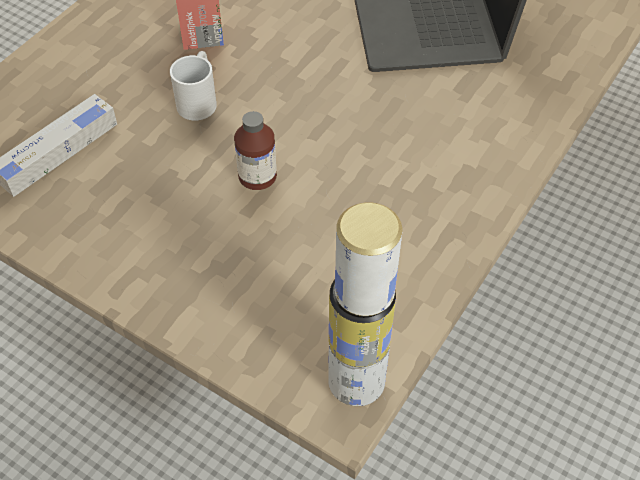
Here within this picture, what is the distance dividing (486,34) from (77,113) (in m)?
0.701

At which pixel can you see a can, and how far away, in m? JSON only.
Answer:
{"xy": [367, 258], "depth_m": 0.882}

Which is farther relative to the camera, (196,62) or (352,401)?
(196,62)

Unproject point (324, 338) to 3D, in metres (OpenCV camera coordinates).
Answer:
(0.006, 0.133, 1.210)

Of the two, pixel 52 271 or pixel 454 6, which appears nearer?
pixel 52 271

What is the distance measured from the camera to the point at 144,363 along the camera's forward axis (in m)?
1.866

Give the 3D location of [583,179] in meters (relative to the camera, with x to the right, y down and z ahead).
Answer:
(0.634, -0.146, 2.160)

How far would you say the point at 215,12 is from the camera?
1491 millimetres

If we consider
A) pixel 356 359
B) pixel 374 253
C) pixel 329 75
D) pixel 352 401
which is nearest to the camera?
pixel 374 253

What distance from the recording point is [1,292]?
1969mm

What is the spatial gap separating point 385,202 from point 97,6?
0.670 meters

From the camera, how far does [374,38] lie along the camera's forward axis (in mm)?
1544

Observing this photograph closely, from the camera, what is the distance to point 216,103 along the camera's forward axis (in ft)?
4.810

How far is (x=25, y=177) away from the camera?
53.06 inches

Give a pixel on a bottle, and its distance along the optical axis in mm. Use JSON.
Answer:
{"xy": [255, 152], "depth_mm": 1292}

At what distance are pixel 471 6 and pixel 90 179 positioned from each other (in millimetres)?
732

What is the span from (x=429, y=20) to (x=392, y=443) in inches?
31.84

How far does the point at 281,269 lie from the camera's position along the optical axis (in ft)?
4.186

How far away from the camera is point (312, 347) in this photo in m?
1.202
